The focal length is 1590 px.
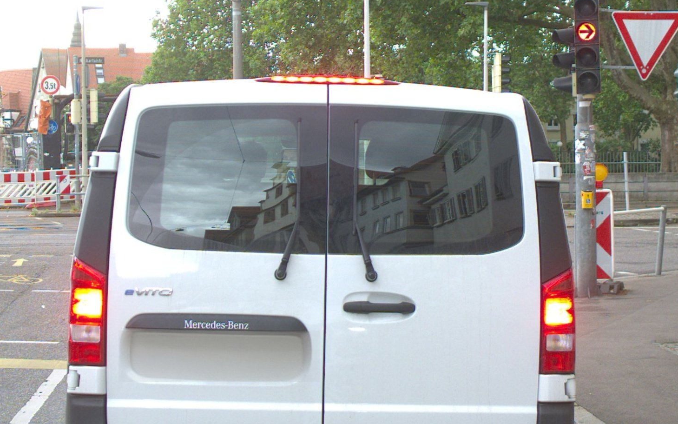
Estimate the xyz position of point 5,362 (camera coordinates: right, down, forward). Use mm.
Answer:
(-2540, 1143, 12079)

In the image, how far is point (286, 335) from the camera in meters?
5.44

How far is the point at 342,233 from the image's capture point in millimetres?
5493

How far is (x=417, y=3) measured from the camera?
44752 mm

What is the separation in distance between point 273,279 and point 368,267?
33cm

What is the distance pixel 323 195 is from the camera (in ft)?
17.9

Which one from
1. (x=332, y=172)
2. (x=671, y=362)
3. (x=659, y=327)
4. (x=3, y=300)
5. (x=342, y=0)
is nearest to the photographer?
(x=332, y=172)

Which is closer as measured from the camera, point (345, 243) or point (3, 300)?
point (345, 243)

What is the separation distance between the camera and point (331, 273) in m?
5.43

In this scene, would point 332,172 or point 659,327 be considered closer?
point 332,172

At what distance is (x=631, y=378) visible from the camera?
11.3 meters

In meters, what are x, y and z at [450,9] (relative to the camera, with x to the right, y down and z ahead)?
(3.56, -6.46, 51.22)

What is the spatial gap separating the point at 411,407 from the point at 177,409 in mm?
804

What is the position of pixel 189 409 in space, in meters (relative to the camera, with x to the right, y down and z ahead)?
(-0.51, 0.67, 5.44)

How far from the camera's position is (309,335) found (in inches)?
213

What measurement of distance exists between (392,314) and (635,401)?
510 centimetres

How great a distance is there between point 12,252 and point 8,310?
9.08 m

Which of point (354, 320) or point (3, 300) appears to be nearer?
point (354, 320)

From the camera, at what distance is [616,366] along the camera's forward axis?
11858mm

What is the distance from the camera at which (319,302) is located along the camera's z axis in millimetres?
5453

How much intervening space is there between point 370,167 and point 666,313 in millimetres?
11069

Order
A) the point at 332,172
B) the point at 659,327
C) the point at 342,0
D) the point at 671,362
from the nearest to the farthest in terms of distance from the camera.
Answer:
the point at 332,172 < the point at 671,362 < the point at 659,327 < the point at 342,0

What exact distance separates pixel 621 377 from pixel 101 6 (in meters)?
30.7
